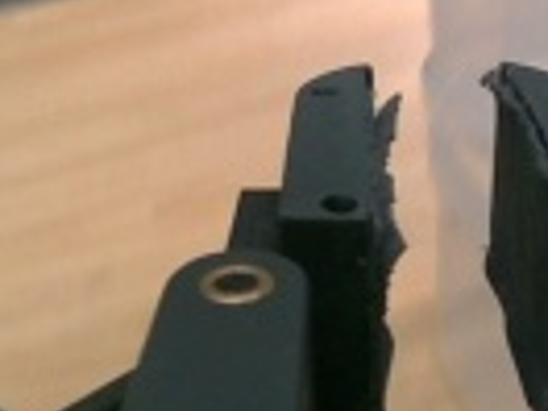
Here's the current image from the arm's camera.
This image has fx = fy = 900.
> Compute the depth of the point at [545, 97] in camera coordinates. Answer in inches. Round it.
Approximately 4 inches.
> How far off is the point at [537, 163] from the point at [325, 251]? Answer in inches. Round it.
Around 1 inch, point to point.
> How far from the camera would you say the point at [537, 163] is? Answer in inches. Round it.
That's 3 inches.
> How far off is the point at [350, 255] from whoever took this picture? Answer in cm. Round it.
Around 8 centimetres.
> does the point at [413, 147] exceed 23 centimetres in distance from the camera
yes
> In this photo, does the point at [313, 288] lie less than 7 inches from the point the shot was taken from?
yes
